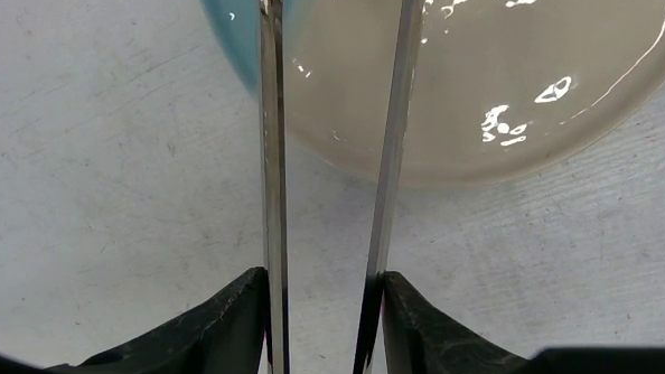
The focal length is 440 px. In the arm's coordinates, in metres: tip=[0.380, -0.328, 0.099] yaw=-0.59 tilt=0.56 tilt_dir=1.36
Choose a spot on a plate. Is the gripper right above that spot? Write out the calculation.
Plate: pixel (543, 49)
Where the gripper would land: (368, 204)
Offset right in the image: about 0.071 m
Offset up in the image: about 0.074 m
Image right, in the arm's axes = (cos(yaw), sin(yaw)) = (cos(-0.59), sin(-0.59)) = (0.831, -0.556)
Image up, in the arm's axes = (-sin(yaw), cos(yaw)) = (0.556, 0.831)
Move = offset right * image right + offset up * image up = 0.071 * (0.831, -0.556) + 0.074 * (0.556, 0.831) = (0.100, 0.022) m
New position = tip + move = (0.380, -0.328) + (0.100, 0.022) = (0.480, -0.306) m
Length of the move = sqrt(0.100^2 + 0.022^2) = 0.102 m
Lined up (within 0.02 m)? 0.102 >= 0.02, so no
